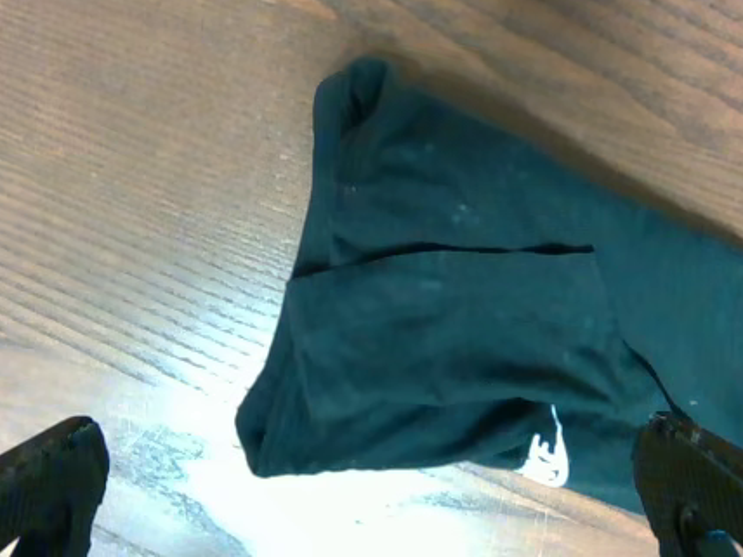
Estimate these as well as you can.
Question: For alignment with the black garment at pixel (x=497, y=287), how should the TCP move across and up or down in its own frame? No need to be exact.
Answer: Right by 2 inches, then down by 2 inches

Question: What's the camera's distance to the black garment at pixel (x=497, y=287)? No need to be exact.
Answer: 10 inches

